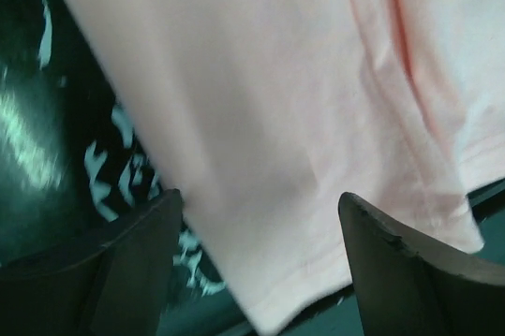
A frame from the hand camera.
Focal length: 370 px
Q: Along the tool's pointing axis, how far past the tip is the cloth at (x=292, y=68) in cm? No need to be exact. Leave out the unit.
A: 5
Q: aligned with the cloth at (x=292, y=68) within 2.4 cm?
A: nope
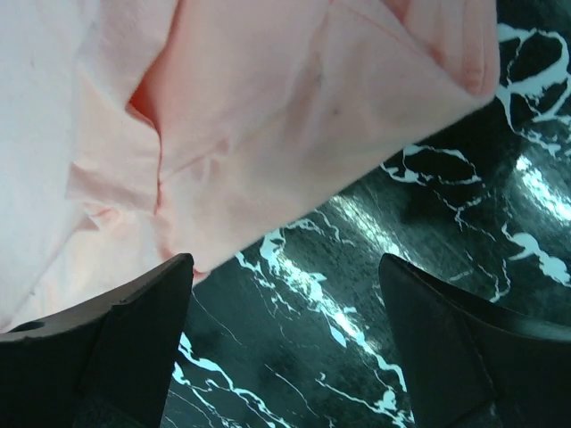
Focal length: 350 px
Q: Along the tool's pointing axis, how far past the tip is the cloth at (x=171, y=127) in cm? No need to be exact. Leave out the unit.
A: 8
